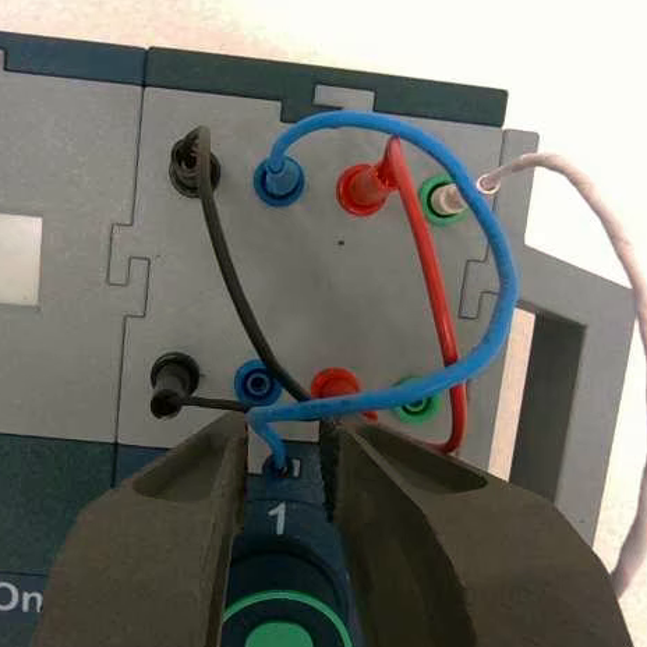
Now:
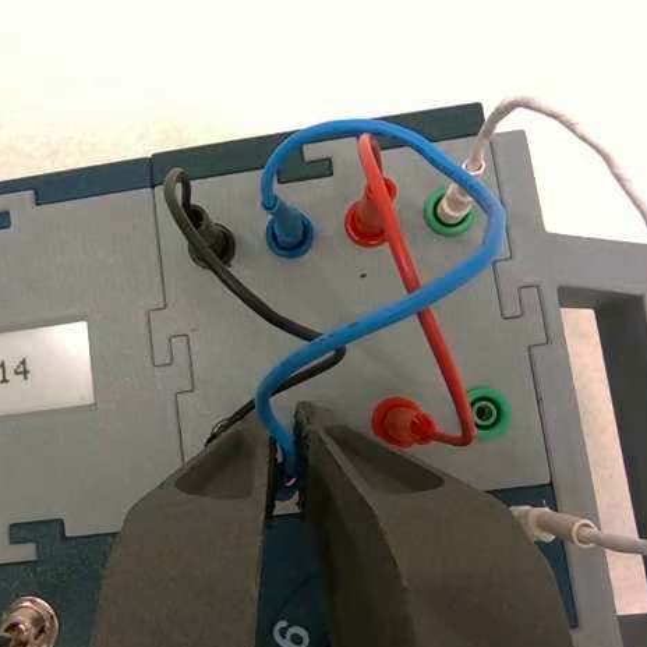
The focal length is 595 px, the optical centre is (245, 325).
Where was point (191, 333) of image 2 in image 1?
[154, 259]
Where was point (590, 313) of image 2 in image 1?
[532, 318]
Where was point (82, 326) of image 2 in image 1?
[37, 223]
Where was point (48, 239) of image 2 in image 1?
[12, 114]
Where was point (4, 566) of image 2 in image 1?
out of view
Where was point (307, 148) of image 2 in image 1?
[320, 89]
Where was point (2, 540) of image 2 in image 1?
out of view
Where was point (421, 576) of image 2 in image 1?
on the gripper
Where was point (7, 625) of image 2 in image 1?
out of view
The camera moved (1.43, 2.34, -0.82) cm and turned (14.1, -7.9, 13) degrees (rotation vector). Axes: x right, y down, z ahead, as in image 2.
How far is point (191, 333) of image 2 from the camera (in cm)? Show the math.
In image 1: (154, 259)
Lens distortion: small
Without the rotation = (154, 259) rotated by (-14.1, 7.9, -13) degrees = (240, 418)
Disparity in y = 418 − 333 = 85 px
Pixels from centre = 418 − 325 = 93 px
Depth = (focal length × move down − pixels from centre × move ahead) ÷ disparity = (595 × 2.34 − 93 × (-0.82)) ÷ 85 = (1392.3 − (-76.26)) ÷ 85 = 1468.56 ÷ 85 = 17.3 cm
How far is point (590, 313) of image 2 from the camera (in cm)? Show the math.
In image 1: (532, 318)
Lens distortion: small
Without the rotation = (532, 318) rotated by (-14.1, 7.9, -13) degrees = (653, 390)
Disparity in y = 390 − 313 = 77 px
Pixels from centre = 390 − 325 = 65 px
Depth = (focal length × move down − pixels from centre × move ahead) ÷ disparity = (595 × 2.34 − 65 × (-0.82)) ÷ 77 = (1392.3 − (-53.3)) ÷ 77 = 1445.6 ÷ 77 = 18.8 cm
